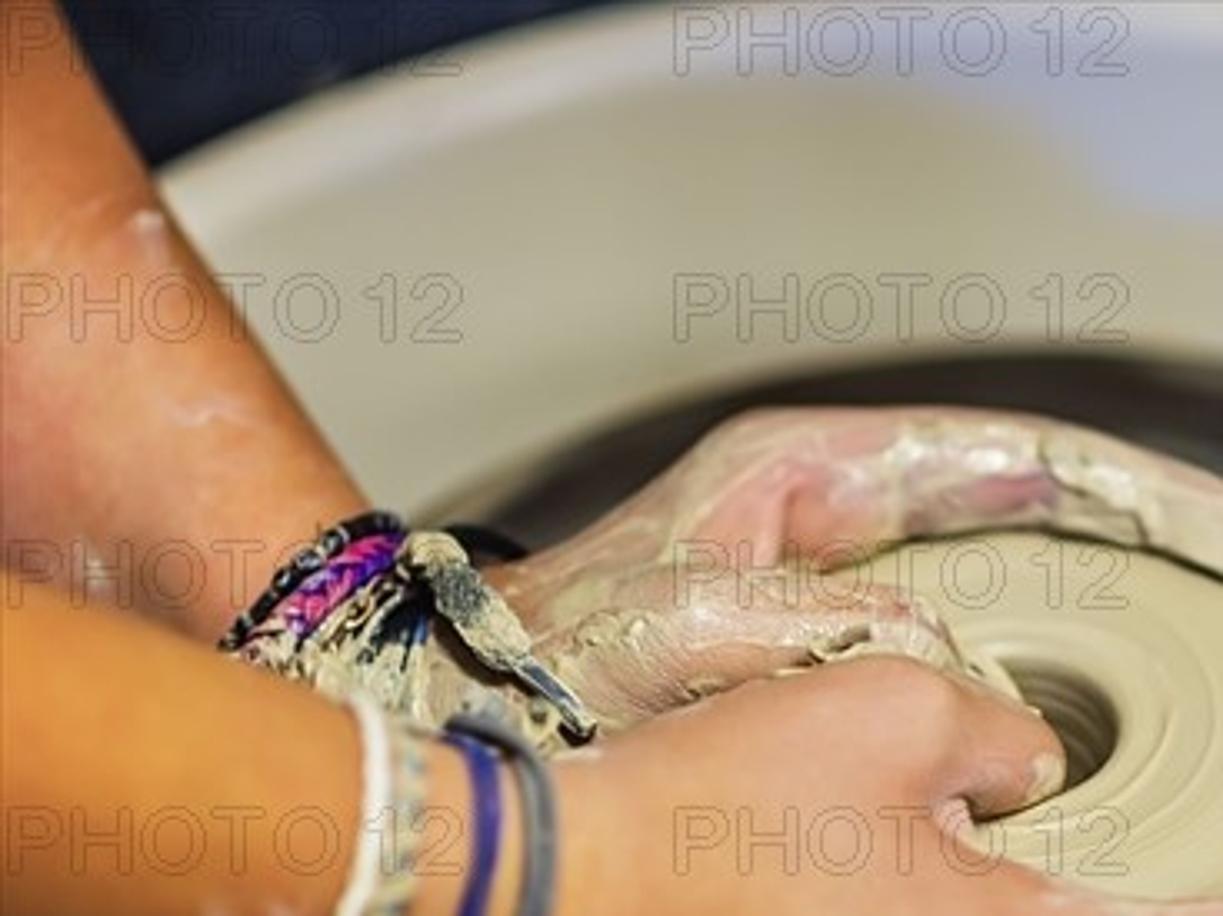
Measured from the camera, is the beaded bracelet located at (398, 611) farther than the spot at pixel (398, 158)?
No.
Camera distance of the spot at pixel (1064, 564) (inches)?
30.1 inches.
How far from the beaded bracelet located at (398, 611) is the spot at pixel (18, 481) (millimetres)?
103 millimetres.
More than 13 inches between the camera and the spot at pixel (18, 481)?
Yes.
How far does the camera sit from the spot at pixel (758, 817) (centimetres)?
64.5 centimetres.
